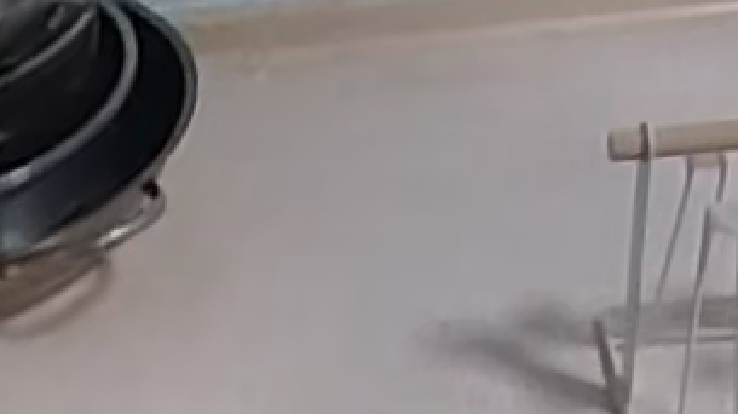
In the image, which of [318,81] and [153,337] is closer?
[153,337]

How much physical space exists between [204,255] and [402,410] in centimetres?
17.0

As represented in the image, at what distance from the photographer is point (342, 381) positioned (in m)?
0.793

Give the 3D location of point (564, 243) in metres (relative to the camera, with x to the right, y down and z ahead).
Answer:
(0.117, 0.022, 0.888)

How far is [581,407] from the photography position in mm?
769

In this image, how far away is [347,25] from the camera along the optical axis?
1085 millimetres

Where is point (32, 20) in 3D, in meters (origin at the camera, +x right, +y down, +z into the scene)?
(-0.174, -0.097, 0.801)

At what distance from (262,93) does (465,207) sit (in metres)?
0.219

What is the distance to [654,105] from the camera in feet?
3.610

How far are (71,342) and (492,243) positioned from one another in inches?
9.76

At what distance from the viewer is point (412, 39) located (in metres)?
1.087

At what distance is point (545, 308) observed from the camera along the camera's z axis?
83.7cm

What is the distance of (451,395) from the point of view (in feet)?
2.547

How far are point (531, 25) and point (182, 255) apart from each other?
352 mm

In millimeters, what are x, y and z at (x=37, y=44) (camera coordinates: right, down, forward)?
(-178, -88, 830)

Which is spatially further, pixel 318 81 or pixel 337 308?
pixel 318 81

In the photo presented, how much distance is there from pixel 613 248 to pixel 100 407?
0.303m

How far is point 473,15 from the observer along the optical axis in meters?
1.082

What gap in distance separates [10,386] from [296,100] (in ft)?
1.097

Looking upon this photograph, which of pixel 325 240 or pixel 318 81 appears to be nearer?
pixel 325 240

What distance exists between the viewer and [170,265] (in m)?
0.859
